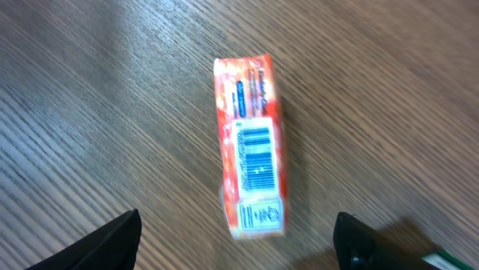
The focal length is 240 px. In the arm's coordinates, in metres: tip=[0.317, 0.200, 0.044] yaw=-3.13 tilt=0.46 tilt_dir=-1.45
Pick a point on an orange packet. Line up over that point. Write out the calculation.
Orange packet: pixel (253, 194)
Going straight down, the gripper lands at: (237, 220)
Error right in the picture ≈ 0.007 m
Error up in the picture ≈ 0.011 m
Picture right, in the arm's axes = (cos(yaw), sin(yaw)) = (cos(-3.13), sin(-3.13)) = (-1.000, -0.012)
Picture up, in the arm's axes = (-sin(yaw), cos(yaw)) = (0.012, -1.000)
Move = error right × picture right + error up × picture up = 0.007 × (-1.000, -0.012) + 0.011 × (0.012, -1.000) = (-0.007, -0.011) m
Goal = tip + move = (0.317, 0.200) + (-0.007, -0.011) = (0.310, 0.189) m
Length of the move = √((-0.007)² + (-0.011)²) = 0.013 m
Lined up before moving (within 0.02 m)? 0.013 < 0.02, so yes
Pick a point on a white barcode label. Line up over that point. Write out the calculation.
White barcode label: pixel (253, 135)
Going straight down, the gripper lands at: (237, 220)
Error right in the picture ≈ 0.006 m
Error up in the picture ≈ 0.034 m
Picture right, in the arm's axes = (cos(yaw), sin(yaw)) = (cos(-3.13), sin(-3.13)) = (-1.000, -0.012)
Picture up, in the arm's axes = (-sin(yaw), cos(yaw)) = (0.012, -1.000)
Move = error right × picture right + error up × picture up = 0.006 × (-1.000, -0.012) + 0.034 × (0.012, -1.000) = (-0.006, -0.034) m
Goal = tip + move = (0.317, 0.200) + (-0.006, -0.034) = (0.311, 0.166) m
Length of the move = √((-0.006)² + (-0.034)²) = 0.035 m
Lined up before moving (within 0.02 m)? 0.035 ≥ 0.02, so no
